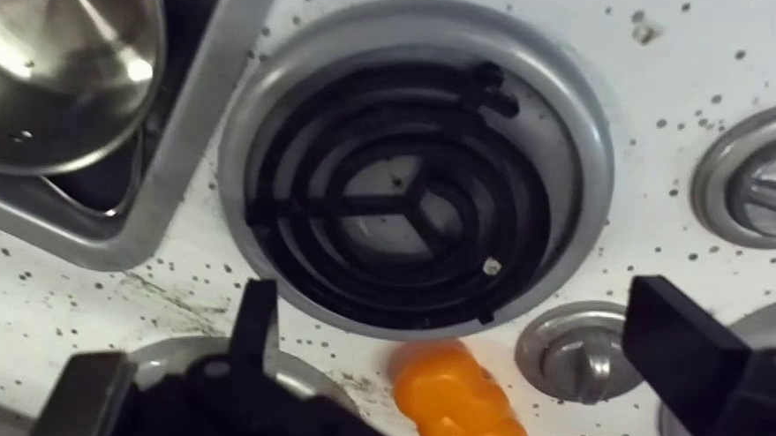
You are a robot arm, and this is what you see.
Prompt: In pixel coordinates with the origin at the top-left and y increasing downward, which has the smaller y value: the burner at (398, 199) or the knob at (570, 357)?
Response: The burner.

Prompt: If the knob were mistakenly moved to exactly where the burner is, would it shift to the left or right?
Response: Left.

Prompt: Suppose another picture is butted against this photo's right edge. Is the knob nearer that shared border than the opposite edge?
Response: Yes.

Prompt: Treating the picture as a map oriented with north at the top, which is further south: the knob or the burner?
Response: The knob.

